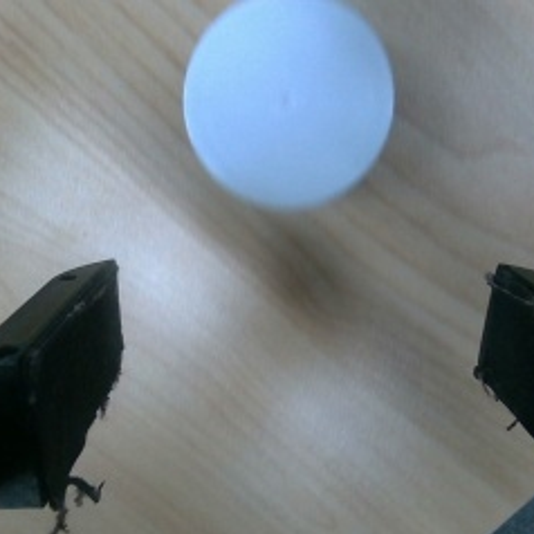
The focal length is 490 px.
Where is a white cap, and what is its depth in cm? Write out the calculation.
Pixel: (288, 84)
Edges: (185, 105), (391, 105)
Apparent span = 391 - 185 = 206 px
Physical span ~ 3.9 cm
Depth = focal length * physical span / apparent span = 490 * 3.9 / 206 = 9.3 cm
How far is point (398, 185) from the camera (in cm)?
14.8
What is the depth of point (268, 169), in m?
0.096
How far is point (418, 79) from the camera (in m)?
0.141
